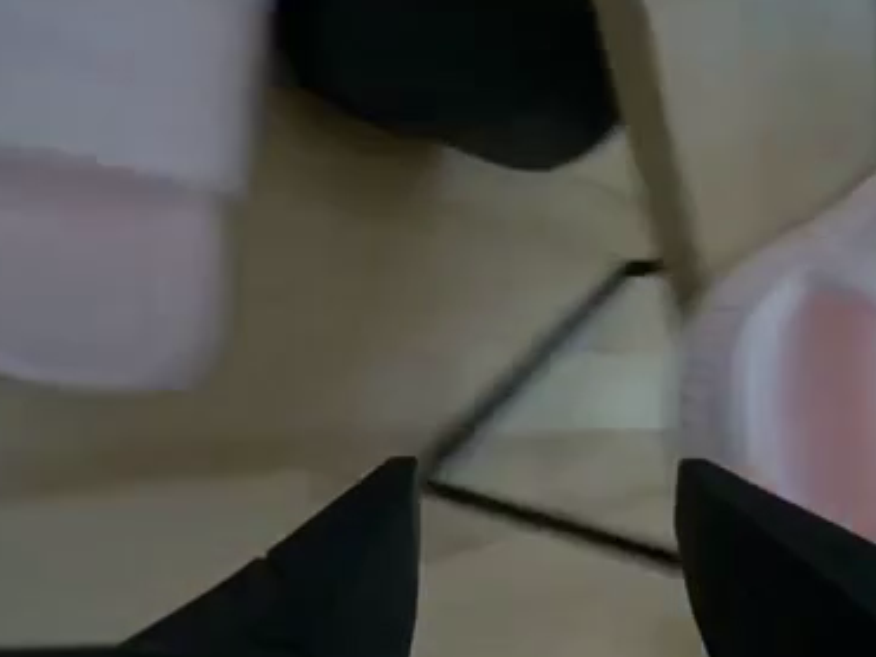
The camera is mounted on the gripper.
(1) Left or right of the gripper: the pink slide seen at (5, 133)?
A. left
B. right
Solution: A
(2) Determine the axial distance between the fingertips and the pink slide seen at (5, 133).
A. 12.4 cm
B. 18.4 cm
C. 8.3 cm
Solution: C
